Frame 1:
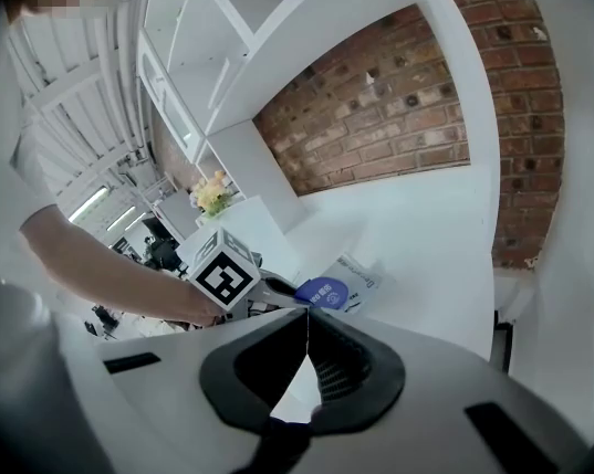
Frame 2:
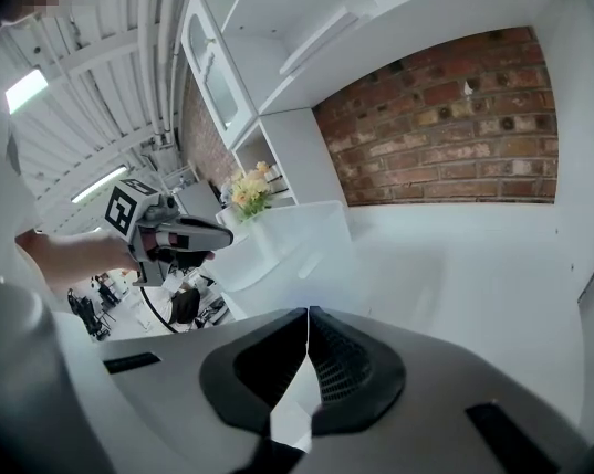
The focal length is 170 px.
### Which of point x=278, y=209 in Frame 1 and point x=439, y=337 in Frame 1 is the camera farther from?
Probably point x=278, y=209 in Frame 1.

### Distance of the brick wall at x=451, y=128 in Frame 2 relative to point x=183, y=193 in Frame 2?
Somewhere around 110.7 inches.

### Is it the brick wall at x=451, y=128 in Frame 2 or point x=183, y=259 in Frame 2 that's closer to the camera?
Point x=183, y=259 in Frame 2 is closest.

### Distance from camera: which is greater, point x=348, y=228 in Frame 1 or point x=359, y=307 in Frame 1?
Point x=348, y=228 in Frame 1 is the more distant one.

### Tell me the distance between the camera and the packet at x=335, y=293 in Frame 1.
Estimated at 11.2 inches.

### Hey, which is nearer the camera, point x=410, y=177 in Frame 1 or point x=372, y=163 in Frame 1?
Point x=410, y=177 in Frame 1, it seems.

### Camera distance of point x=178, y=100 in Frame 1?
I'd estimate 17.1 inches.

